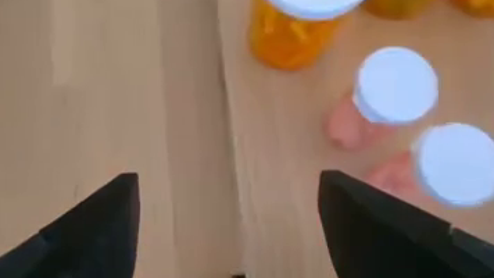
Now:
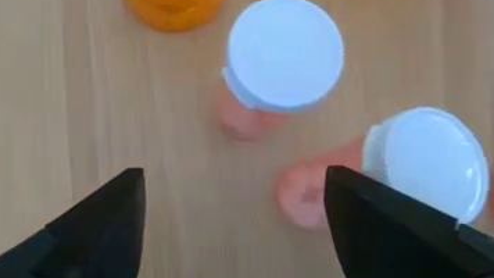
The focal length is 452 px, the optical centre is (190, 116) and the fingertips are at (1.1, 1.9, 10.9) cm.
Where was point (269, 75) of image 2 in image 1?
[389, 100]
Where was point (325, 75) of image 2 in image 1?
[424, 100]
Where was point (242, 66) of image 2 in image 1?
[372, 94]
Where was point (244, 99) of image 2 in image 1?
[369, 116]
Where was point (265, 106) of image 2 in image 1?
[386, 121]
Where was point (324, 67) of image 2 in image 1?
[423, 94]
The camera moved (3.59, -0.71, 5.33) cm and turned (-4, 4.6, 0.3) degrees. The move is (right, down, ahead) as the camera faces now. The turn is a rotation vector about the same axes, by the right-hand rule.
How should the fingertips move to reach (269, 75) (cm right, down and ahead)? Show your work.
Same point in image 1: (389, 100)
Lens distortion: small
Corrected for the turn = (389, 100) rotated by (4, -4.6, -0.3) degrees = (348, 68)
Parallax in x = 348 − 269 = 79 px
Pixels from centre = 348 − 190 = 158 px
Depth = (focal length × move right − pixels from centre × move ahead) / parallax = (452 × 3.59 − 158 × 5.33) / 79 = (1622.68 − 842.14) / 79 = 780.54 / 79 = 9.9 cm
Right of the camera = (x − centre x) × depth / focal length = (269 − 190) × 9.9 / 452 = 1.7 cm
Down from the camera = (y − centre y) × depth / focal length = (75 − 116) × 9.9 / 452 = -0.9 cm
From the fingertips = (right, down, depth) − fingertips = (1.7, -0.9, 9.9) − (1.1, 1.9, 10.9) = (0.6, -2.8, -1.0) cm
If I closed now, would that point be between the fingertips? no
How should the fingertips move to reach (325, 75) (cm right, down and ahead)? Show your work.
Same point in image 1: (424, 100)
Lens distortion: small
Corrected for the turn = (424, 100) rotated by (4, -4.6, -0.3) degrees = (381, 68)
Parallax in x = 381 − 325 = 56 px
Pixels from centre = 381 − 190 = 191 px
Depth = (focal length × move right − pixels from centre × move ahead) / parallax = (452 × 3.59 − 191 × 5.33) / 56 = (1622.68 − 1018.03) / 56 = 604.65 / 56 = 10.8 cm
Right of the camera = (x − centre x) × depth / focal length = (325 − 190) × 10.8 / 452 = 3.2 cm
Down from the camera = (y − centre y) × depth / focal length = (75 − 116) × 10.8 / 452 = -1.0 cm
From the fingertips = (right, down, depth) − fingertips = (3.2, -1.0, 10.8) − (1.1, 1.9, 10.9) = (2.1, -2.9, -0.1) cm
If I closed now, would that point be between the fingertips? no
